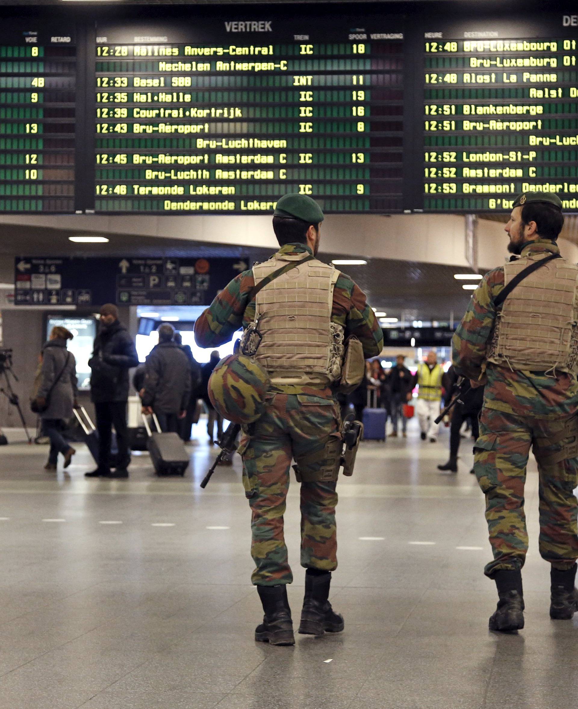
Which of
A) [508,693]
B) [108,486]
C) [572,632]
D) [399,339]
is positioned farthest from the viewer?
[399,339]

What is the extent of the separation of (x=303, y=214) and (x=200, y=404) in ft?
76.8

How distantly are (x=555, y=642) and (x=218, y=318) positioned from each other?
73.9 inches

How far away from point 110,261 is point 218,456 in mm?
12040

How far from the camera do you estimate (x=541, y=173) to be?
8.89m

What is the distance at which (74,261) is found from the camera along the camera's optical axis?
16219mm

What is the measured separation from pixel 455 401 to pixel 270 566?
62.9 inches

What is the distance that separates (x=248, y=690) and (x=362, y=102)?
21.3ft

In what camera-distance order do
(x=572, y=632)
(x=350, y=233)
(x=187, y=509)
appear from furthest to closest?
(x=350, y=233) → (x=187, y=509) → (x=572, y=632)

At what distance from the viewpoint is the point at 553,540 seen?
475 centimetres

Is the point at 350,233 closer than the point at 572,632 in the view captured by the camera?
No

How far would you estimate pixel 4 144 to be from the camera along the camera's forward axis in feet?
30.6

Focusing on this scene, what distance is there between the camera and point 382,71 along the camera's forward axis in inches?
356

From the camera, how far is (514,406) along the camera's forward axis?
4.60 metres

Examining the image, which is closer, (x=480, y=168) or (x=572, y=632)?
(x=572, y=632)

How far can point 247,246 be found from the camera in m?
14.8

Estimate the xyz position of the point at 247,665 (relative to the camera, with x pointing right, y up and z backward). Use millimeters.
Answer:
(-149, -1119, -3883)

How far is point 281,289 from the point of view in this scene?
174 inches

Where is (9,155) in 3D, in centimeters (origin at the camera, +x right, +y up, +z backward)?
(-242, 172, -931)

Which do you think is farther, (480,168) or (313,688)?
(480,168)

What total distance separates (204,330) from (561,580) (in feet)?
6.31

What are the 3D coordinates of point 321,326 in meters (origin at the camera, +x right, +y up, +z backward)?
(0.13, 0.11, -4.41)

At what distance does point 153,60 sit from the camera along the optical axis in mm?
9086
